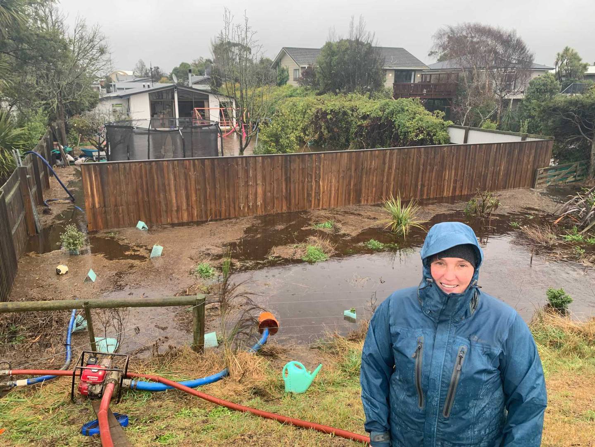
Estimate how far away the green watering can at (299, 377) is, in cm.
376.8
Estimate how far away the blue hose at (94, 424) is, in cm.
299.2
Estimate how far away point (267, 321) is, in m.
5.262
